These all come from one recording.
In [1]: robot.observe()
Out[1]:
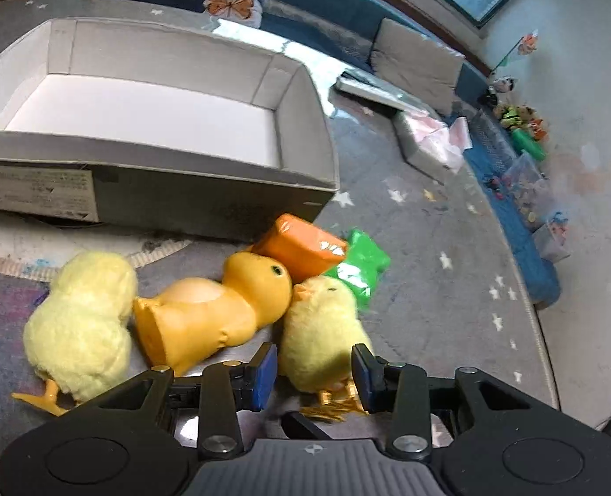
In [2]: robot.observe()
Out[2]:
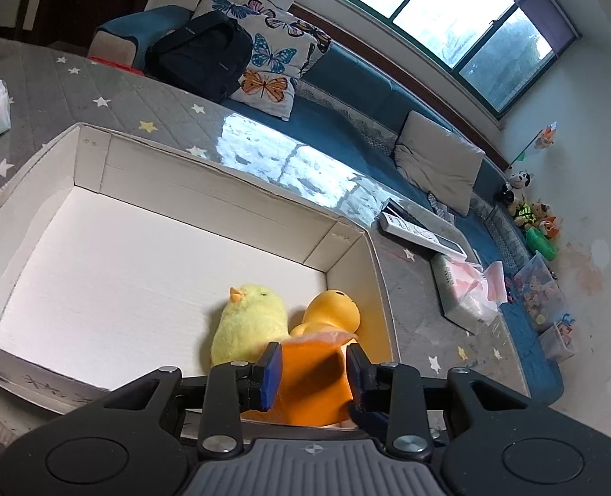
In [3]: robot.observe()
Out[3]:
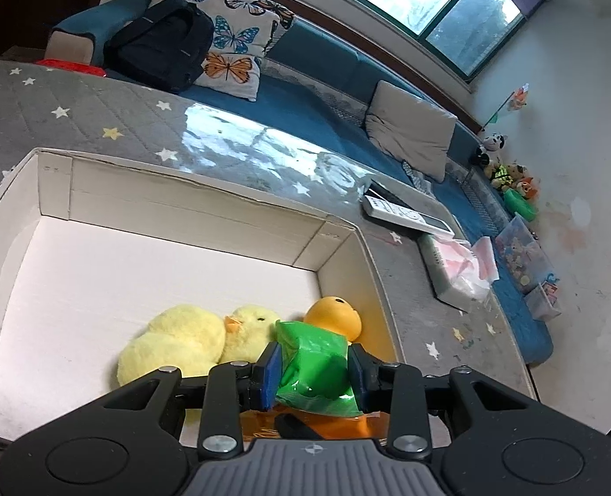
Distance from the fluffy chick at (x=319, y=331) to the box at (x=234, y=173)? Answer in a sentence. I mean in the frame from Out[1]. That's roughly 9.6 centimeters.
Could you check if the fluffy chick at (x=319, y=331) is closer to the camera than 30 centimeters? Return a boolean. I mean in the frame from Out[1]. true
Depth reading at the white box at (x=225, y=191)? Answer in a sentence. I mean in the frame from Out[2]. I'd estimate 26.8 centimeters.
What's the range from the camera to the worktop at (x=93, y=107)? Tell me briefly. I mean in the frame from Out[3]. 31.8 centimeters or so.
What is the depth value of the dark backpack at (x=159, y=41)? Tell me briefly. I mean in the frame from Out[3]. 92.7 centimeters or so.
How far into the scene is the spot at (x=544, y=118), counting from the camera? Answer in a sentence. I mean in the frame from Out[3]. I'd estimate 177.4 centimeters.
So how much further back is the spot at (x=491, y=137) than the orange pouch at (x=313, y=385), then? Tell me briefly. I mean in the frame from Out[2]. 230.0 centimeters.
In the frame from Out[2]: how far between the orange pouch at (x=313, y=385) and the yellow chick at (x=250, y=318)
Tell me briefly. Roughly 7.6 centimeters in a straight line.
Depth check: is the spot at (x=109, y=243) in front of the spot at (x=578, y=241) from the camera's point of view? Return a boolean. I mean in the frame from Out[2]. true
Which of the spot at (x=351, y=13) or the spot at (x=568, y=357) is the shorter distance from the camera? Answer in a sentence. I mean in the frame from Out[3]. That would be the spot at (x=568, y=357).
